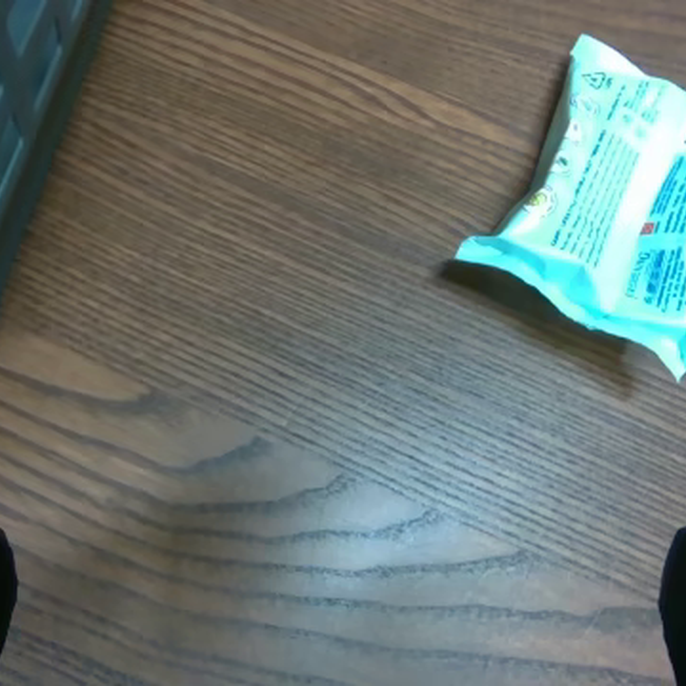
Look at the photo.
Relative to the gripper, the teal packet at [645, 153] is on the right.
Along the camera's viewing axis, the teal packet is 22.9 cm out.
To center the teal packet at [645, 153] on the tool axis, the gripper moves 11.8 cm right and 3.6 cm up.
